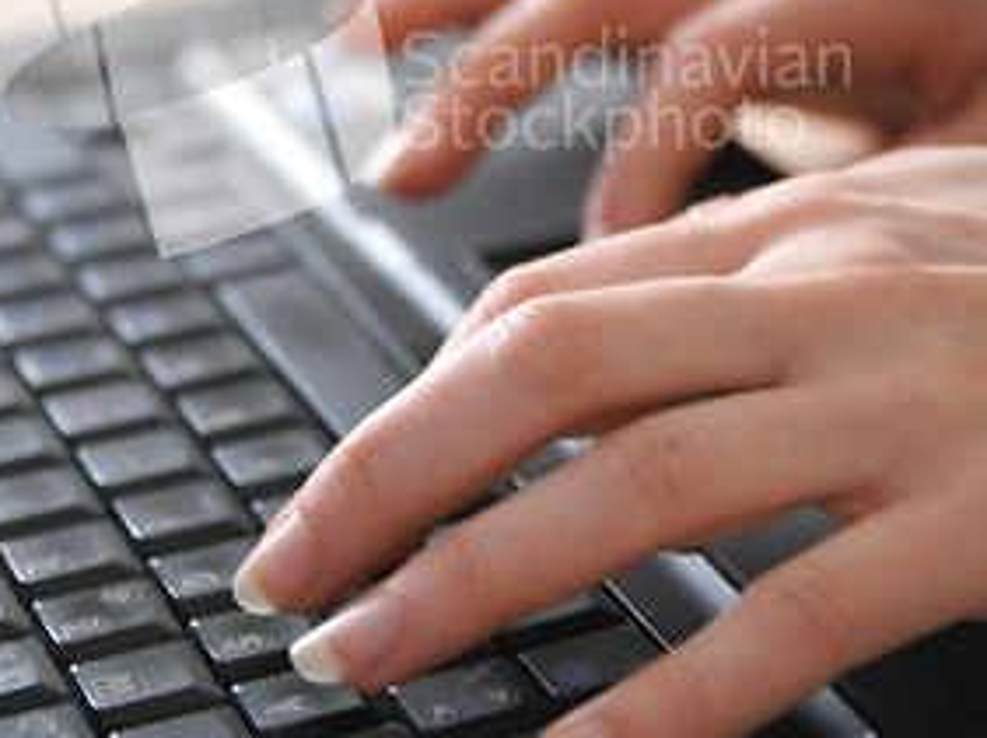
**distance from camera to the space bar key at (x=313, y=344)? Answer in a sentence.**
The space bar key at (x=313, y=344) sits about 66.9cm away.

